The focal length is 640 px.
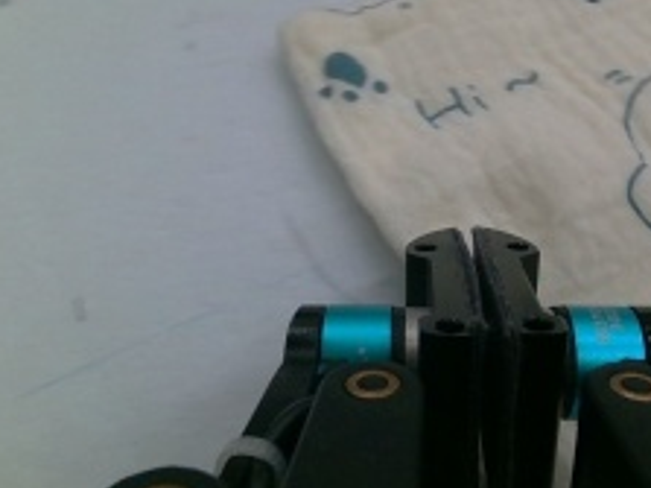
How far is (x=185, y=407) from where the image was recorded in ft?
0.368

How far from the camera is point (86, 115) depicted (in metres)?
0.153

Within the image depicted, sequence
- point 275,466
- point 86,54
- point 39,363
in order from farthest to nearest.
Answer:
point 86,54, point 39,363, point 275,466

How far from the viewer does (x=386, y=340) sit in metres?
0.080

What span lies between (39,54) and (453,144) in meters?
0.105

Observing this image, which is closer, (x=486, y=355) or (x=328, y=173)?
(x=486, y=355)

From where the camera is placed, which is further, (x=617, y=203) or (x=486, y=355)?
(x=617, y=203)

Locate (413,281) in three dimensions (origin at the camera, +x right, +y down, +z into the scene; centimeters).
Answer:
(1.3, 0.6, 9.2)

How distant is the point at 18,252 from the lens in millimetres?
135

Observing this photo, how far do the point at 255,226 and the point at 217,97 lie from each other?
0.124 ft

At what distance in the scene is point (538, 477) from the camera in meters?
0.073

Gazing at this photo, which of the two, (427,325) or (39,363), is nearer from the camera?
(427,325)

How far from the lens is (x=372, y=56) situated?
15.1cm

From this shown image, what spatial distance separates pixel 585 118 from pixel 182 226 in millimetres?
89

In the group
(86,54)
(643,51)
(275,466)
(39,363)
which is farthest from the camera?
(86,54)

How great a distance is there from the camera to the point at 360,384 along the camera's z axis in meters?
0.071

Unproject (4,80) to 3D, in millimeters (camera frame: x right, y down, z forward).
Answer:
(-76, -39, 162)

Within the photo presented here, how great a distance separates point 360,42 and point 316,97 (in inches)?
0.80

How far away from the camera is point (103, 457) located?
0.361 ft

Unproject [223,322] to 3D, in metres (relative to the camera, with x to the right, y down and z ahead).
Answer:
(-0.018, 0.015, 0.120)

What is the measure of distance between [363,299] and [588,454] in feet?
0.158

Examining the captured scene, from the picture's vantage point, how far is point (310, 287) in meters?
0.121

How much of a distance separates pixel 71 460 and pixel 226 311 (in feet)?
0.115
